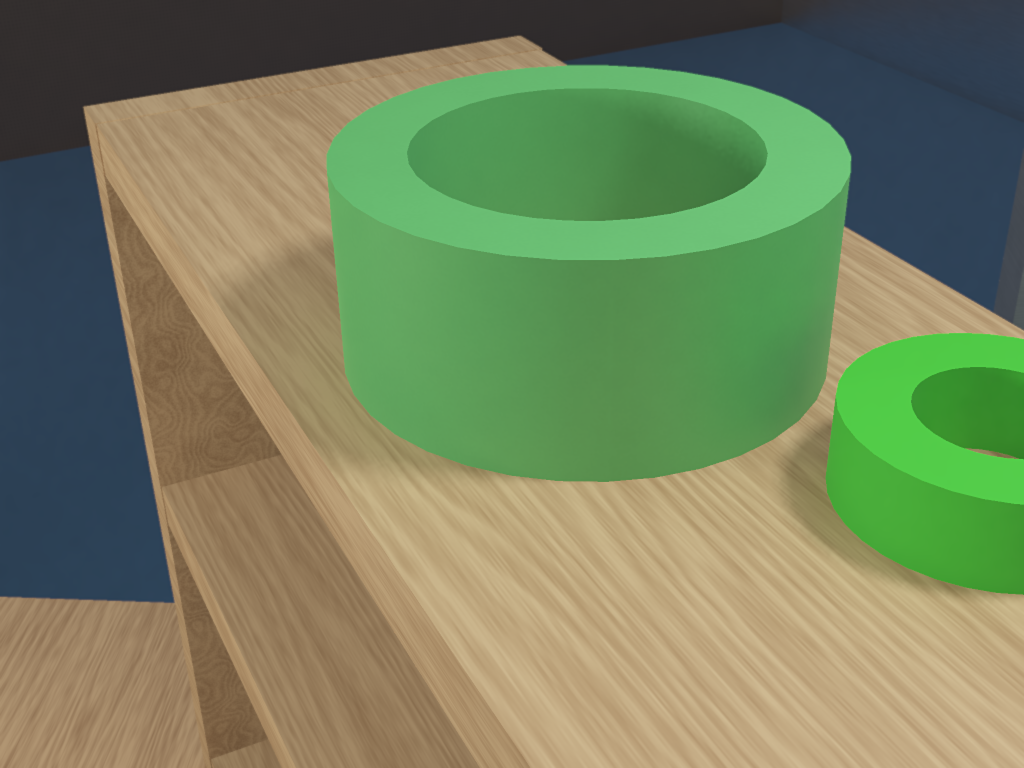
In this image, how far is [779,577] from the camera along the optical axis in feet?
0.80

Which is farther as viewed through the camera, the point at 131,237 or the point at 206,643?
the point at 206,643

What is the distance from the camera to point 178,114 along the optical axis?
453mm

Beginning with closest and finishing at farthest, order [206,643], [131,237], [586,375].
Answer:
[586,375] < [131,237] < [206,643]

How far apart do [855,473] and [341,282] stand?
0.11m

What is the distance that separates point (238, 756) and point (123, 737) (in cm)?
7.0

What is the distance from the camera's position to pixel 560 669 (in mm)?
223

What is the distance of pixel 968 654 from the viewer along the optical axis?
0.23m

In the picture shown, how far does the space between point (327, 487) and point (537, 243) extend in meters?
0.07

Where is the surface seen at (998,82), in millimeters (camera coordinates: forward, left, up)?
(3333, -1183, 733)

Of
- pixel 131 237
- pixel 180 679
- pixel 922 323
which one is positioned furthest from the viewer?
pixel 180 679

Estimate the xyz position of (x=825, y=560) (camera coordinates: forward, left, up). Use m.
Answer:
(0.246, -0.056, -0.032)

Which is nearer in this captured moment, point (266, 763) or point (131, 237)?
point (131, 237)

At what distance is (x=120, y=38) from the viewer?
3.18 m

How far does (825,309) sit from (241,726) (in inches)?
15.60

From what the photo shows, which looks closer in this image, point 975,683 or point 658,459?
point 975,683

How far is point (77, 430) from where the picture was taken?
85.97 inches

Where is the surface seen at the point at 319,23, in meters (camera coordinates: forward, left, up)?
(3.384, 0.475, 0.890)

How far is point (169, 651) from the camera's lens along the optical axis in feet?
2.23

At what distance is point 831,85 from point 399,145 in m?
3.44

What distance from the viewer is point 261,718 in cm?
43.4

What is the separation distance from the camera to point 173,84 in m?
3.29

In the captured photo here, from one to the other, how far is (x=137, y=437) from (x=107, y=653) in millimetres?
1535
